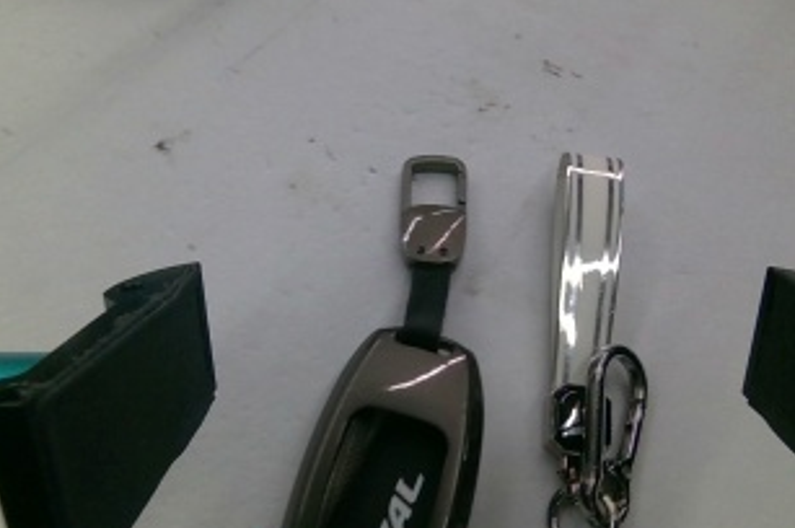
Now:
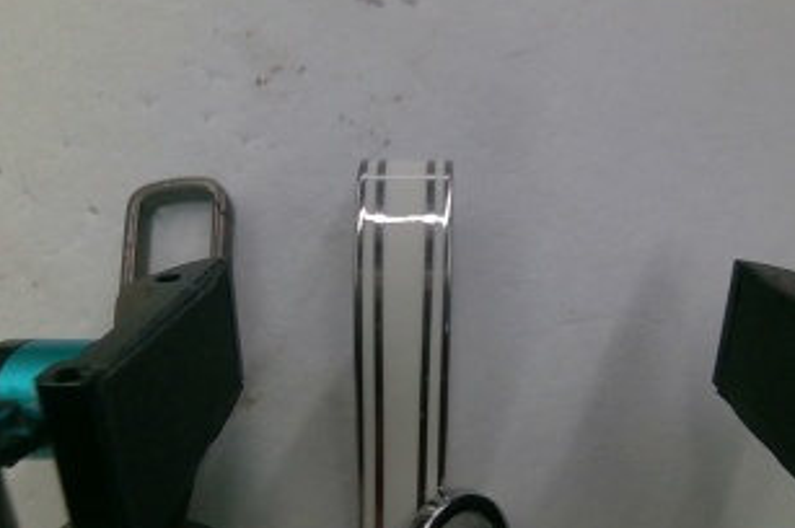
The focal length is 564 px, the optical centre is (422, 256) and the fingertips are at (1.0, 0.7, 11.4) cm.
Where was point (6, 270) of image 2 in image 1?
[317, 197]
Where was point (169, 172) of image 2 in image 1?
[428, 152]
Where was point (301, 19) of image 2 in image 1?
[507, 77]
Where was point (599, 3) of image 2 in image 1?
[702, 91]
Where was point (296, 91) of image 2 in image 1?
[504, 118]
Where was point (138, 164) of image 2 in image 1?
[402, 147]
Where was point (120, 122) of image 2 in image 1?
[390, 123]
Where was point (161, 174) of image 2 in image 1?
[424, 152]
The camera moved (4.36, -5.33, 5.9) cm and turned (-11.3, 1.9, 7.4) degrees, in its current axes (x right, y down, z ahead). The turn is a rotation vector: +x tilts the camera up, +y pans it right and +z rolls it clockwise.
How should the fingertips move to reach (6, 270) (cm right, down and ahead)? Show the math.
In image 1: (317, 197)
Lens distortion: small
With the camera's turn undone = (317, 197) rotated by (11.3, -1.9, -7.4) degrees = (279, 96)
Disparity in x = 279 − 6 = 273 px
Pixels from centre = 279 − 422 = -143 px
Depth = (focal length × move right − pixels from centre × move ahead) / disparity = (564 × 4.36 − (-143) × 5.9) / 273 = (2459.04 − (-843.7)) / 273 = 3302.74 / 273 = 12.1 cm
Right of the camera = (x − centre x) × depth / focal length = (6 − 422) × 12.1 / 564 = -8.9 cm
Down from the camera = (y − centre y) × depth / focal length = (270 − 256) × 12.1 / 564 = 0.3 cm
From the fingertips = (right, down, depth) − fingertips = (-8.9, 0.3, 12.1) − (1.0, 0.7, 11.4) = (-9.9, -0.4, 0.7) cm
Would closing now pinch that exact spot? no
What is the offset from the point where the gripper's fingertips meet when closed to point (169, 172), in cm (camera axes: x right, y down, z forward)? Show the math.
In image 1: (428, 152)
Lens distortion: small
With the camera's turn undone = (428, 152) rotated by (11.3, -1.9, -7.4) degrees = (387, 33)
Disparity in x = 387 − 169 = 218 px
Pixels from centre = 387 − 422 = -35 px
Depth = (focal length × move right − pixels from centre × move ahead) / disparity = (564 × 4.36 − (-35) × 5.9) / 218 = (2459.04 − (-206.5)) / 218 = 2665.54 / 218 = 12.2 cm
Right of the camera = (x − centre x) × depth / focal length = (169 − 422) × 12.2 / 564 = -5.5 cm
Down from the camera = (y − centre y) × depth / focal length = (172 − 256) × 12.2 / 564 = -1.8 cm
From the fingertips = (right, down, depth) − fingertips = (-5.5, -1.8, 12.2) − (1.0, 0.7, 11.4) = (-6.5, -2.5, 0.8) cm
Would closing now pinch that exact spot? no
